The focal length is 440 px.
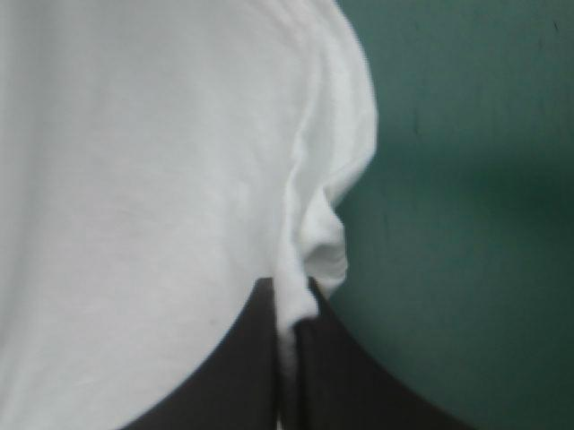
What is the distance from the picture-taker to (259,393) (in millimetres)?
67

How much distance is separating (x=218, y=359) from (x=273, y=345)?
12 mm

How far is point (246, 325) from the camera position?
91mm

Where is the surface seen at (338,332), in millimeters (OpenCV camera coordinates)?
(11, 28, 88)

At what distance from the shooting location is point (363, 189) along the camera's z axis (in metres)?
0.312

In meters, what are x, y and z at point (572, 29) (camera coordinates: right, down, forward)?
(0.215, -0.122, 0.333)

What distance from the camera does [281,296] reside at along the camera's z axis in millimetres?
105

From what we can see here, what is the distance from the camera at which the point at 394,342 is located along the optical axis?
28.2 cm

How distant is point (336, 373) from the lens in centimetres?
7.3

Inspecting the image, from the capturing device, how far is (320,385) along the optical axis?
7.0cm

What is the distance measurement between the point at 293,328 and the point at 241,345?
16 mm

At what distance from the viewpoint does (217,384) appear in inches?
2.77

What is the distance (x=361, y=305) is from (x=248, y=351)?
0.724 ft

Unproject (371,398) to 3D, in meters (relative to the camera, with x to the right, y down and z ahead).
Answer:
(0.013, 0.030, 0.066)

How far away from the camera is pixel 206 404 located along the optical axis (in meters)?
0.064
